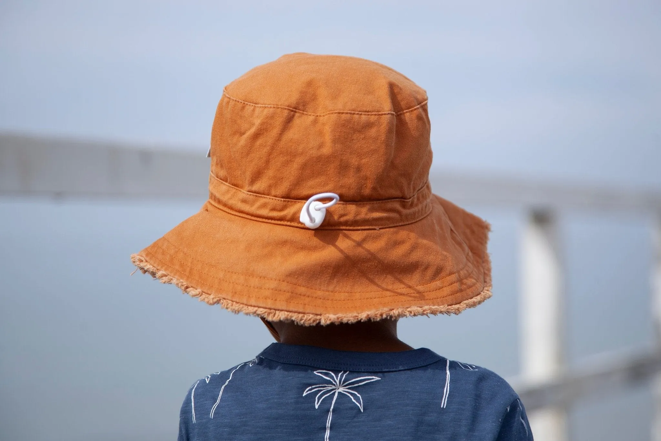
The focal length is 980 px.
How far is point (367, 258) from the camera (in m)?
0.77
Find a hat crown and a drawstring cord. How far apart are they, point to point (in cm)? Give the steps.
Hat crown: at (322, 131), depth ≈ 76.0 cm
Drawstring cord: at (317, 209), depth ≈ 74.8 cm
Gap in the image plane ≈ 6.1 cm
Depth gap = 76.0 - 74.8 = 1.2 cm
Distance = sqrt(gap in the image plane^2 + depth gap^2) = sqrt(6.1^2 + 1.2^2) = 6.2 cm
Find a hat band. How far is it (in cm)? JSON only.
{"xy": [334, 215], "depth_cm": 76.5}
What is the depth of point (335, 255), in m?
0.75
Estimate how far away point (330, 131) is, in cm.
75.4
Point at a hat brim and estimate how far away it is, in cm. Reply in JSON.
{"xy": [326, 266], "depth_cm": 75.2}
